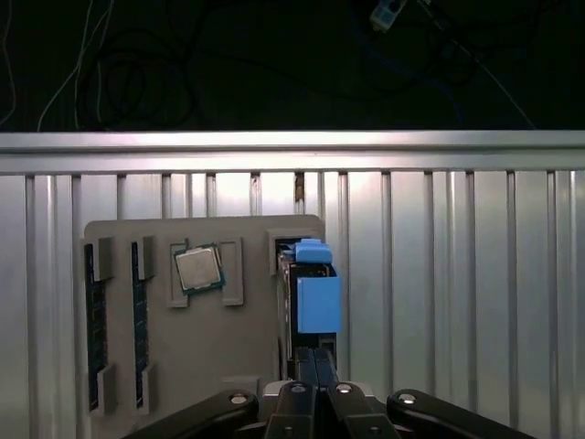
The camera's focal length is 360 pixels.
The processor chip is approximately 0.036 metres in width.
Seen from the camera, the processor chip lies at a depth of 0.305 metres.
